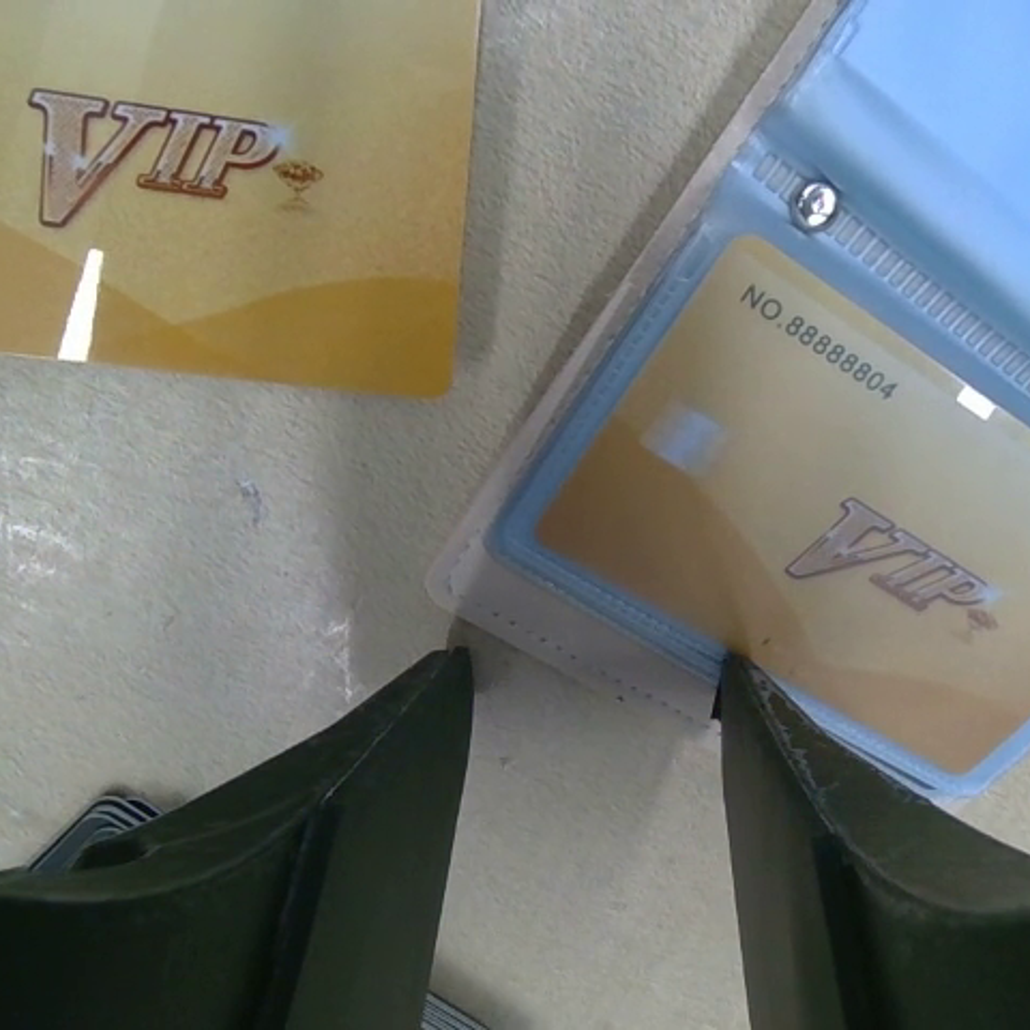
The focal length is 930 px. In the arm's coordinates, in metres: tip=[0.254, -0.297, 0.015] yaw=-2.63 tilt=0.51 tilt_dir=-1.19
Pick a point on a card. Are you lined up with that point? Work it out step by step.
Card: at (807, 494)
Going straight down, the gripper lands at: (592, 665)
Gap right in the image ≈ 0.031 m
Gap up in the image ≈ 0.032 m
Image right, in the arm's axes = (cos(yaw), sin(yaw)) = (cos(-2.63), sin(-2.63)) = (-0.872, -0.490)
Image up, in the arm's axes = (-sin(yaw), cos(yaw)) = (0.490, -0.872)
Move = gap right · image right + gap up · image up = 0.031 · (-0.872, -0.490) + 0.032 · (0.490, -0.872) = (-0.011, -0.043) m
Goal = tip + move = (0.254, -0.297) + (-0.011, -0.043) = (0.243, -0.340) m
Length of the move = √((-0.011)² + (-0.043)²) = 0.044 m
Lined up (within 0.02 m)? 0.044 ≥ 0.02, so no
